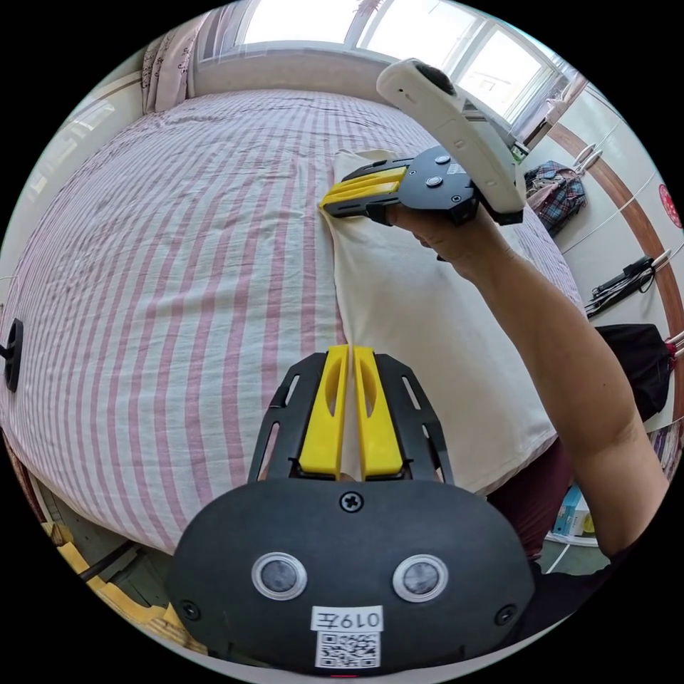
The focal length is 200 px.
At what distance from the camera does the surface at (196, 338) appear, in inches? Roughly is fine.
approx. 9 in

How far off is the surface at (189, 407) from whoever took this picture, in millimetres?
approx. 189 mm

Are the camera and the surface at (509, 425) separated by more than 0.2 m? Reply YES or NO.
YES

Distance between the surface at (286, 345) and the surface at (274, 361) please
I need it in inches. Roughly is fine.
approx. 1 in

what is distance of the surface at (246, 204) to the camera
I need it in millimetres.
approx. 299 mm

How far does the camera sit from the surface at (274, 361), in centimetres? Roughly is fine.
approx. 24 cm

